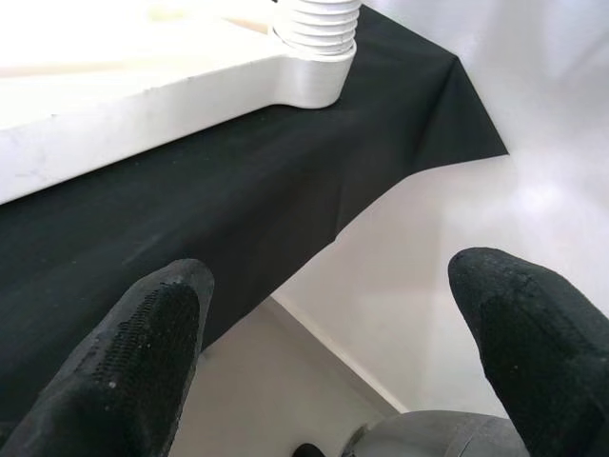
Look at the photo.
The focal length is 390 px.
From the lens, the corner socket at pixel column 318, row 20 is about 8 inches away.
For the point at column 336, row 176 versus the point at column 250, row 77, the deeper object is the point at column 336, row 176.
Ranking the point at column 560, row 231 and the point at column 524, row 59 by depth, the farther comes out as the point at column 560, row 231.
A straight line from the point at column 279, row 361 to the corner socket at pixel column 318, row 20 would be 30 inches long.
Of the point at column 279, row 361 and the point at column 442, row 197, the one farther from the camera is the point at column 279, row 361.
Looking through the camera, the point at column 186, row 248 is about 7 inches away.
